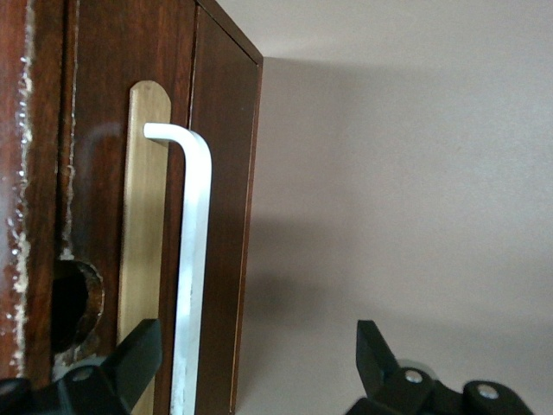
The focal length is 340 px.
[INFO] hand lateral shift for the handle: 2.9 cm to the left
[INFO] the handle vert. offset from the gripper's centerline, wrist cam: 9.3 cm up
